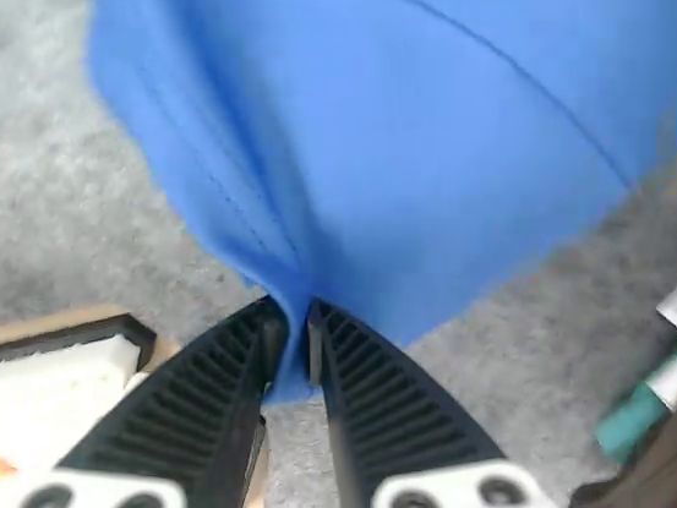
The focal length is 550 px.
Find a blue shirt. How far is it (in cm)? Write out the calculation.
Pixel: (397, 129)
Endpoints: (147, 161), (660, 161)
Size in the image = 660 − 147 = 513 px
True size ≈ 15.7 cm
Depth = focal length × true size ÷ size in the image = 550 × 15.7 ÷ 513 = 16.8 cm
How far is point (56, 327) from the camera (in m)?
0.20
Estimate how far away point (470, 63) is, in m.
0.15
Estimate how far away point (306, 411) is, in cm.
21.5
